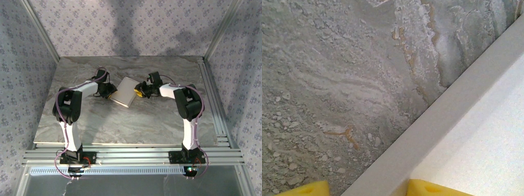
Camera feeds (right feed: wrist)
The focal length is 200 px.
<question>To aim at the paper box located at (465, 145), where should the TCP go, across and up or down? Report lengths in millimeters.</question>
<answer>Go 50 mm right and 13 mm up.</answer>
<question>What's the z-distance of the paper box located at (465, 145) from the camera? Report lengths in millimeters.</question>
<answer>About 102 mm.</answer>
